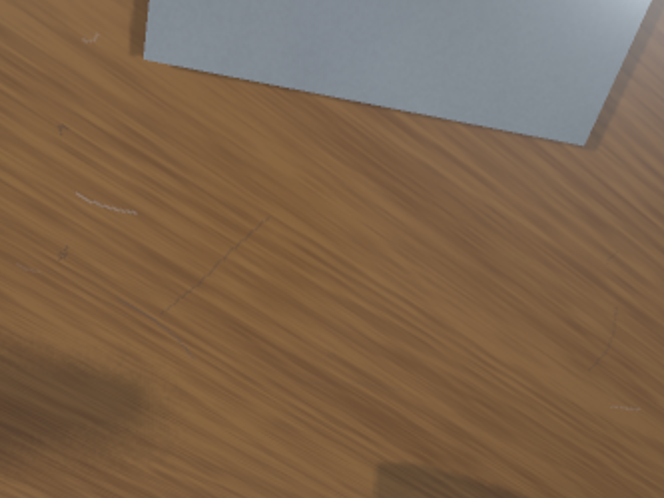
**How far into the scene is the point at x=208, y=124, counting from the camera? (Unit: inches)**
4.7 inches.

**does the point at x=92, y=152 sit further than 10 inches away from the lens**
No.

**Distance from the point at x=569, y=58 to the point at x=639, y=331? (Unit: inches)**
2.5 inches.

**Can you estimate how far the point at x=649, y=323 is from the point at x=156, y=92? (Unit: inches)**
4.3 inches.

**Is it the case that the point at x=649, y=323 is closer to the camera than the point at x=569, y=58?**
No.

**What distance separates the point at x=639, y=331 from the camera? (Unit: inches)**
5.8 inches.

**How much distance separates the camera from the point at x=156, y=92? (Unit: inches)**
4.6 inches.

